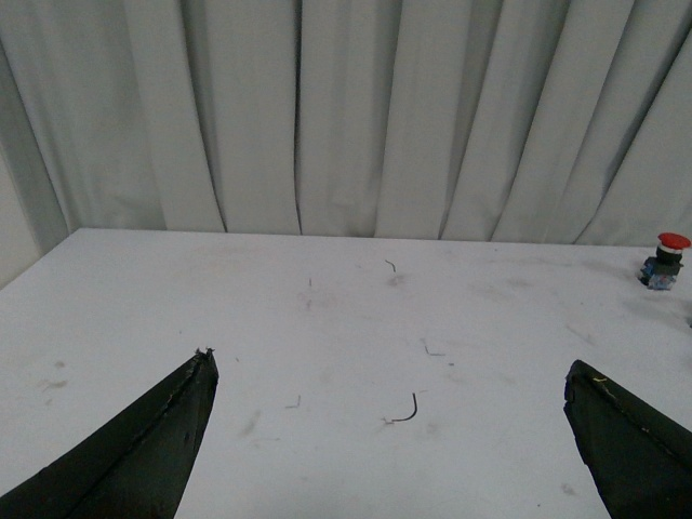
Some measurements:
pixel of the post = not found
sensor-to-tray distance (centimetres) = tray not found
pixel of the red button = <666, 258>
camera proximity point <251, 458> vs point <383, 406> = point <251, 458>
